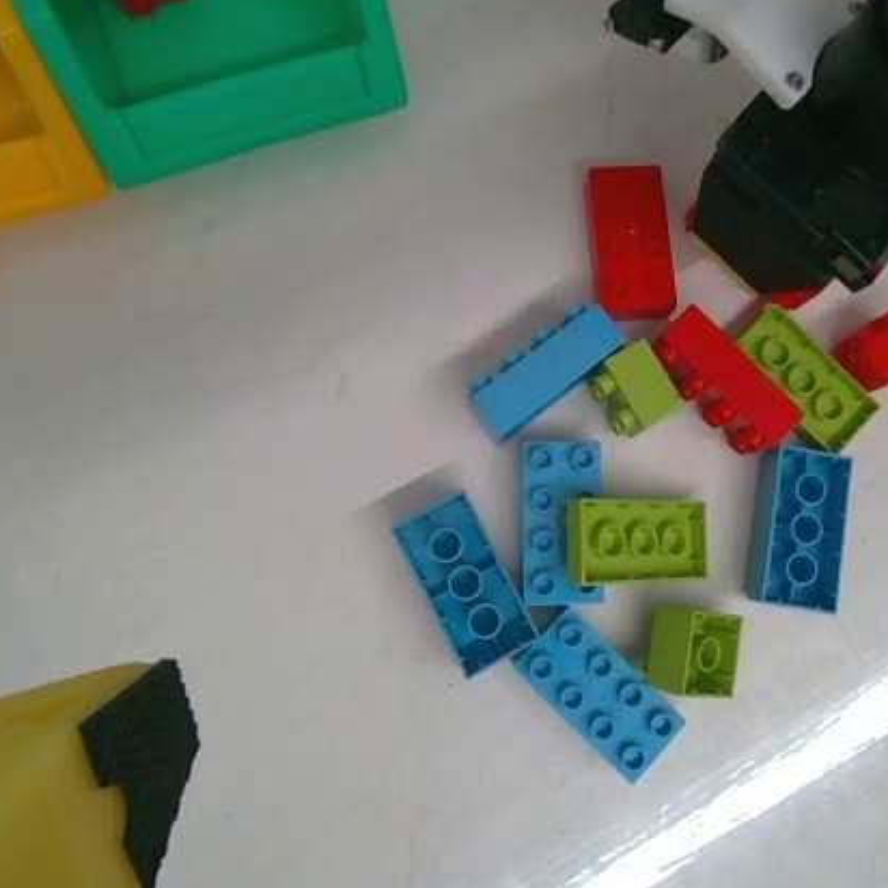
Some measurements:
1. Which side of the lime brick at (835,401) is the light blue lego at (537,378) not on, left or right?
Right.
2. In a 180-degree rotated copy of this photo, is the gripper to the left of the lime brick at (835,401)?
No.
